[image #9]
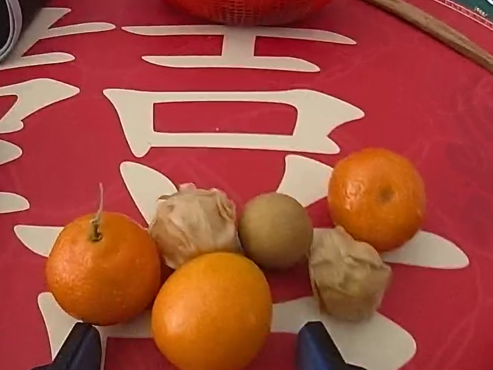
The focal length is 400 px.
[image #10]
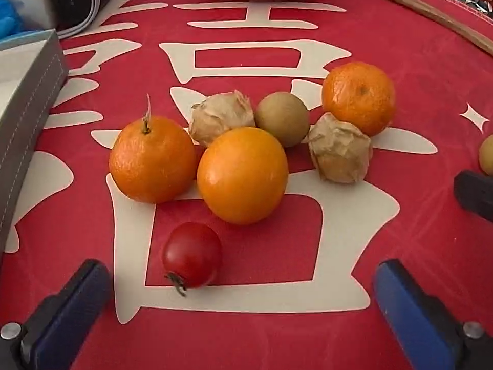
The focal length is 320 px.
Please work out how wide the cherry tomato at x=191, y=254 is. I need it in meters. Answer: approx. 0.022 m
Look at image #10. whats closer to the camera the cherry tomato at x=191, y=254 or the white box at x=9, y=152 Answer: the cherry tomato
